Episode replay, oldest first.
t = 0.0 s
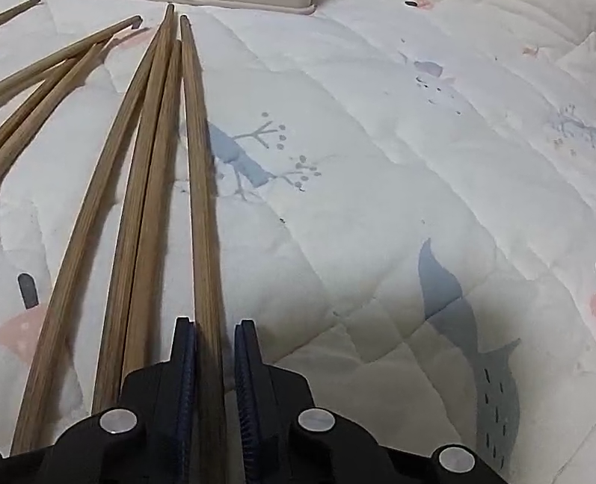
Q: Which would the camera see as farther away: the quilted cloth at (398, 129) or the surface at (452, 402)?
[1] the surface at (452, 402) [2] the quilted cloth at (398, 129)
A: [2]
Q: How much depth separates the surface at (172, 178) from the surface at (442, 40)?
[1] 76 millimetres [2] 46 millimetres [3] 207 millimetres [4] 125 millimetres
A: [4]
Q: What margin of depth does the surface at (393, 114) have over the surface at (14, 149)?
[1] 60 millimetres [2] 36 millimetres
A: [1]
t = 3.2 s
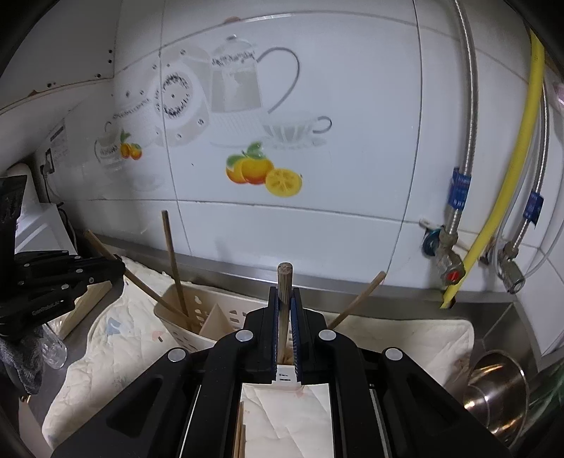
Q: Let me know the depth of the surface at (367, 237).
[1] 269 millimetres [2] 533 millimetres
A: [1]
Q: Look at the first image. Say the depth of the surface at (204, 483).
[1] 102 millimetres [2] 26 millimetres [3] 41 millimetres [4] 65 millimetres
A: [1]
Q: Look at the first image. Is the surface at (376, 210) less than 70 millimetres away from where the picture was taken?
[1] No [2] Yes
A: [1]
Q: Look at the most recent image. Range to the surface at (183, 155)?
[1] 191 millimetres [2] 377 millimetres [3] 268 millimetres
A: [3]
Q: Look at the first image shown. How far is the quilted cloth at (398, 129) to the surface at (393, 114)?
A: 13 millimetres
